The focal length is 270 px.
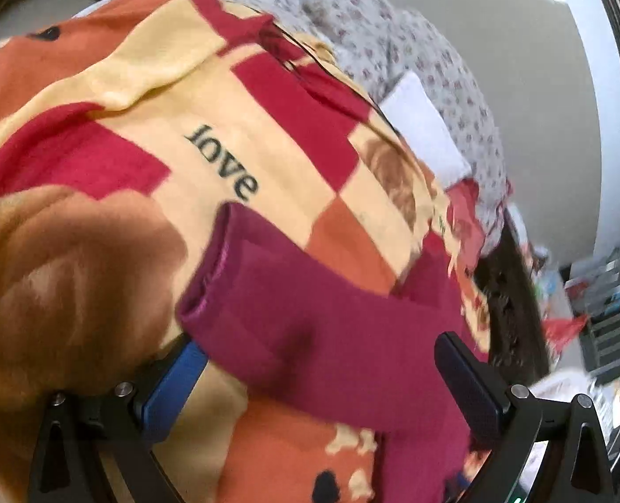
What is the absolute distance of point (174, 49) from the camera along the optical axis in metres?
0.119

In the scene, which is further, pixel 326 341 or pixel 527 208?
pixel 527 208

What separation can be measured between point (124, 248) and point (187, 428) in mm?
80

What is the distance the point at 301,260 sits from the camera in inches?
6.43

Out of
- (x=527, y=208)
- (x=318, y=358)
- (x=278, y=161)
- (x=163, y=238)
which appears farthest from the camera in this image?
(x=527, y=208)

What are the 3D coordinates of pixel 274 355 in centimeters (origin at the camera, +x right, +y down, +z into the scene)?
(-1.9, 5.4, 13.4)

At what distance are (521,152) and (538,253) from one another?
2.790ft

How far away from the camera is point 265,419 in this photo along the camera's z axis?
12.3 centimetres

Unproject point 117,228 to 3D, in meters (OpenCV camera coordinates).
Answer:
(-0.076, -0.010, 0.087)

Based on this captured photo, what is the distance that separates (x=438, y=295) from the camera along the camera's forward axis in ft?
0.848

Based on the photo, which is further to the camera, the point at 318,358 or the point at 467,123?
the point at 467,123

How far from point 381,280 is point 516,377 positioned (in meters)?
1.209

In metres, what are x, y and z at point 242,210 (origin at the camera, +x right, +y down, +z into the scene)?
(-0.035, -0.021, 0.138)

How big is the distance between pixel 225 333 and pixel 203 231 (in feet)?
0.154

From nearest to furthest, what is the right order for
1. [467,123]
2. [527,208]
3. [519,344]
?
[467,123] → [519,344] → [527,208]

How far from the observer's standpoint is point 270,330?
133 mm

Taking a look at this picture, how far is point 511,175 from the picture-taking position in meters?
1.135

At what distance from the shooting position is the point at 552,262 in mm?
1389

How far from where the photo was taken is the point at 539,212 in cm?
126.5

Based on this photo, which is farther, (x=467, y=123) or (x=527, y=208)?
(x=527, y=208)

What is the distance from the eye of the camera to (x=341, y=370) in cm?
16.4

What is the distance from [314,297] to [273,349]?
0.042 metres

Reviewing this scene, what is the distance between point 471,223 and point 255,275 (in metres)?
1.047
